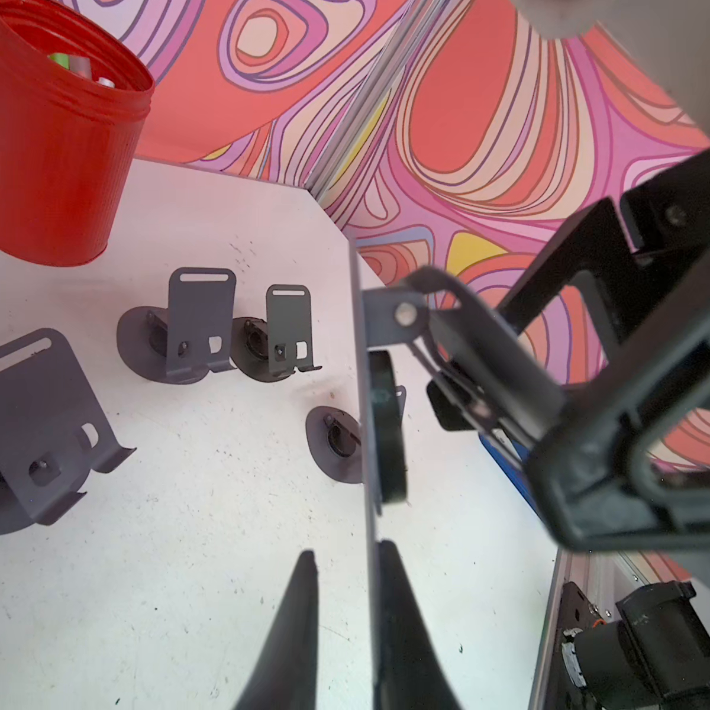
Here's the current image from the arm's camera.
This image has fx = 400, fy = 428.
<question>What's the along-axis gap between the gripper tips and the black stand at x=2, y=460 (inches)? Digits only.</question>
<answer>3.4</answer>
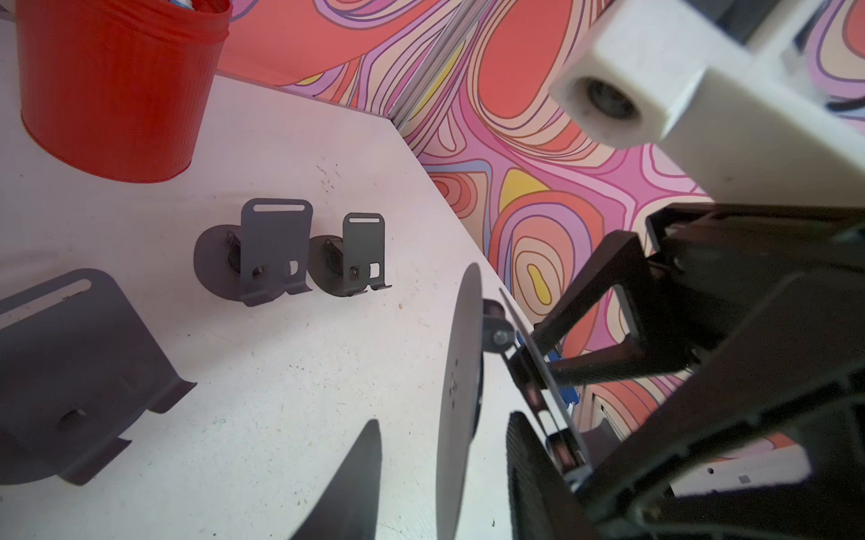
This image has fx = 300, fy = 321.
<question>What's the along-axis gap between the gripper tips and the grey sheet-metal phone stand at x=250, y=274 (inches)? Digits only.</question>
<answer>6.3</answer>
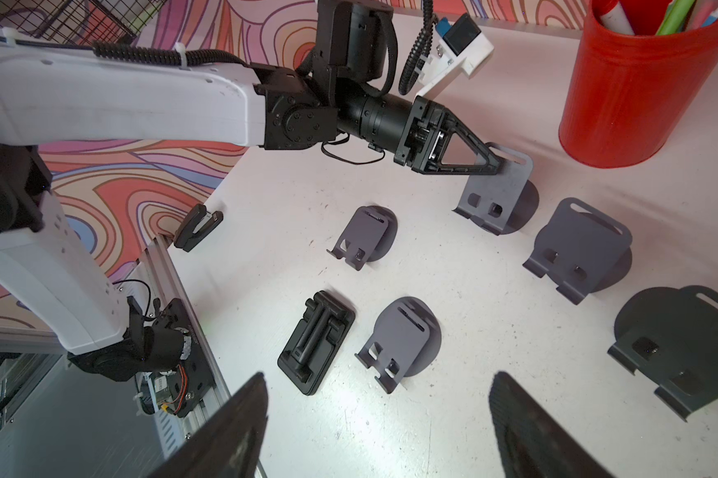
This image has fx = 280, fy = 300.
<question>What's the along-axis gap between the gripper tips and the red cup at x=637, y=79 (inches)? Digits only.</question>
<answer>8.0</answer>
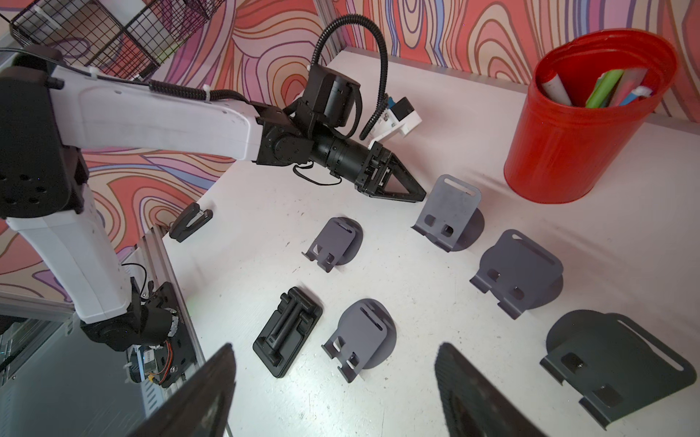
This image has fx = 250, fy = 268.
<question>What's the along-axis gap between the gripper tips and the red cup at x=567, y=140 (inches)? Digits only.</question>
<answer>8.0</answer>
